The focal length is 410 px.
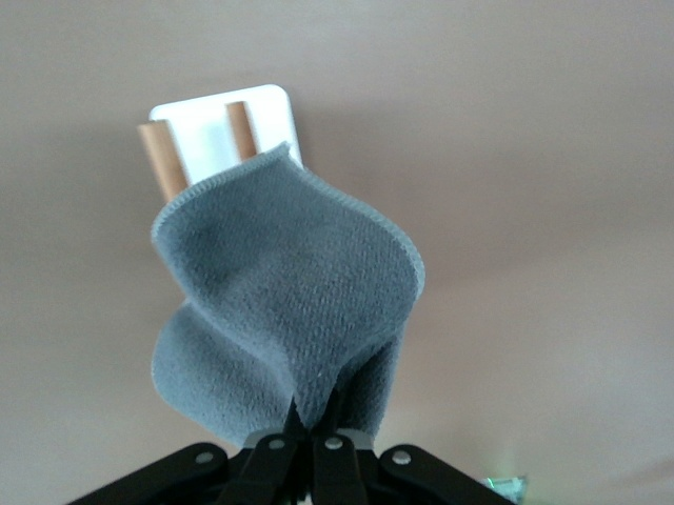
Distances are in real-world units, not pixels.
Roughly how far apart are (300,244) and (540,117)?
305 millimetres

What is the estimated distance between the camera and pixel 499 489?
615mm

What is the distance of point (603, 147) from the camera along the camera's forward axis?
1.268 ft

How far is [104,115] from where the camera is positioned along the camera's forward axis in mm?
311

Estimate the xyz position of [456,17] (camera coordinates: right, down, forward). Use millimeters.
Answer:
(91, -188, 318)

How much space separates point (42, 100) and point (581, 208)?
0.486 metres

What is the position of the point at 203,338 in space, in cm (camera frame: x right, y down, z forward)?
(-5.6, 3.3, 16.6)

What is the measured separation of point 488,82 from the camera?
344 millimetres

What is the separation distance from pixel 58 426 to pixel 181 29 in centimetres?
42.1

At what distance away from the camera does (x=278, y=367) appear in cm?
14.2

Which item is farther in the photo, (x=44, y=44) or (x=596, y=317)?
(x=596, y=317)

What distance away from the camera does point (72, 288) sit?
370 millimetres

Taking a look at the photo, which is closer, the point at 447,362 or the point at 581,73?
the point at 581,73

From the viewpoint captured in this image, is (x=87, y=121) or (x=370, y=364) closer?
(x=370, y=364)

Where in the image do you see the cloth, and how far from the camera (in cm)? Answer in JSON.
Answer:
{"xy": [283, 306], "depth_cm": 14.8}

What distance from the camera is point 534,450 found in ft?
1.914

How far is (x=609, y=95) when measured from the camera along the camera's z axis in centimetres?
36.4

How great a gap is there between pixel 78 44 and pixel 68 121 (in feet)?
0.185
